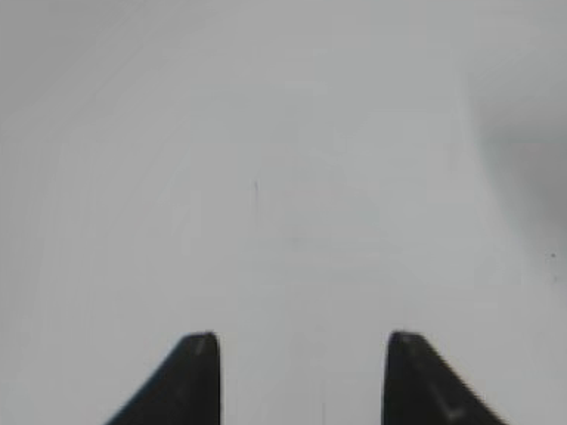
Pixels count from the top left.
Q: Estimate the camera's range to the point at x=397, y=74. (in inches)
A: 22.7 inches
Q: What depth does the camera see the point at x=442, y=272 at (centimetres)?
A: 44.8 centimetres
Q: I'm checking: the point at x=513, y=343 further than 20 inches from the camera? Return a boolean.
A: false
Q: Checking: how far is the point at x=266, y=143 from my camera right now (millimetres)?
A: 515 millimetres
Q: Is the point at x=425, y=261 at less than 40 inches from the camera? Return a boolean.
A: true
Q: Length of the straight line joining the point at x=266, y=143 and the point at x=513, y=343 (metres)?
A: 0.212 metres
